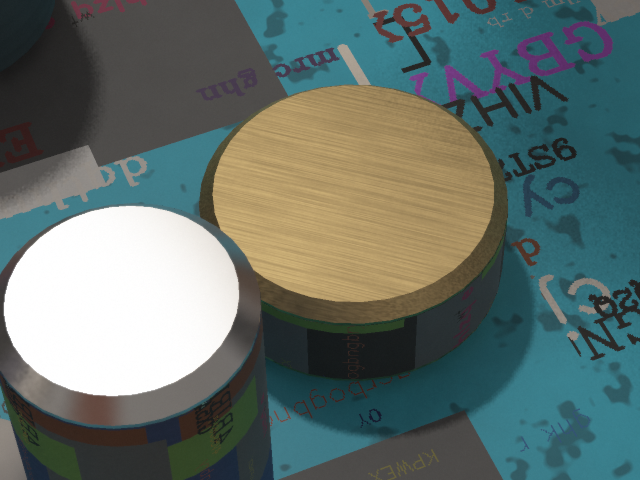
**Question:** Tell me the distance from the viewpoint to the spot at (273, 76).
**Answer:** 55.7 centimeters from the camera.

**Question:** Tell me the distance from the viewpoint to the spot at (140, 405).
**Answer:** 32.5 centimeters from the camera.

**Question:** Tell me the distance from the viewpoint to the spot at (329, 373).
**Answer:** 47.9 centimeters from the camera.

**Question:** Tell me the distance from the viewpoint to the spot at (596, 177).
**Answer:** 53.0 centimeters from the camera.

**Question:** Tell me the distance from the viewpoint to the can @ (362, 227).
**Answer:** 47.5 centimeters from the camera.

